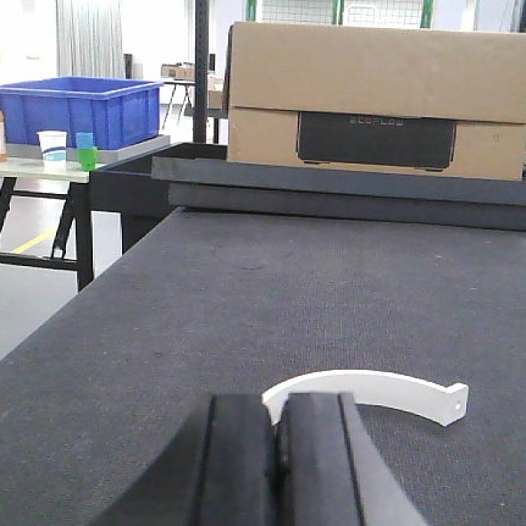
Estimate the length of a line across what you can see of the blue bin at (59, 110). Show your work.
Actual size: about 47.3 cm
Edges: (0, 107), (158, 117)
Apparent size = sqrt((158 - 0)^2 + (117 - 107)^2) = 158 px
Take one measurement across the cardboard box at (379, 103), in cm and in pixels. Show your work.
Actual size: about 21.4 cm
Edges: (377, 169), (383, 28)
Apparent size = sqrt((383 - 377)^2 + (169 - 28)^2) = 141 px
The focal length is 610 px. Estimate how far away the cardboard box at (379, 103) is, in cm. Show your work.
Depth = focal length * actual size / apparent size = 610 * 21.4 / 141 = 92.6 cm
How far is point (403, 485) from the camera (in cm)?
35.8
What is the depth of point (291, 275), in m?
0.717
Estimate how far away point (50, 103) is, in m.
1.557
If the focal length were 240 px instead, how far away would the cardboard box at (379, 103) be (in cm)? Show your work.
Depth = focal length * actual size / apparent size = 240 * 21.4 / 141 = 36.4 cm
